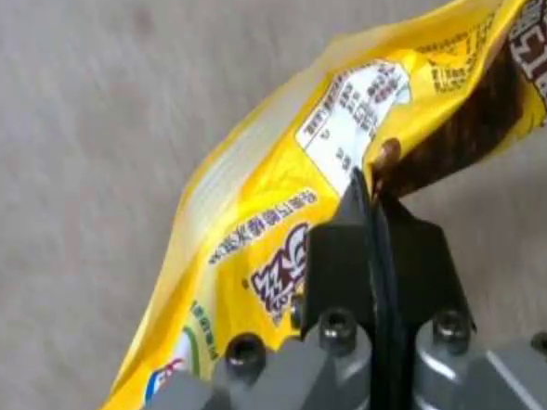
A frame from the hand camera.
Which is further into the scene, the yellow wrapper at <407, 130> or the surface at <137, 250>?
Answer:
the surface at <137, 250>
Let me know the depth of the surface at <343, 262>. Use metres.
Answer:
approximately 0.110 metres
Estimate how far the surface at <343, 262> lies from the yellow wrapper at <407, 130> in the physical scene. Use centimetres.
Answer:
approximately 3.8 centimetres
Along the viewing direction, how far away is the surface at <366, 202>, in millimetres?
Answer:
approximately 125 millimetres
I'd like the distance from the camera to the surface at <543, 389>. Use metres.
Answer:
approximately 0.068 metres
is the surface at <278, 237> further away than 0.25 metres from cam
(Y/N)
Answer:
N
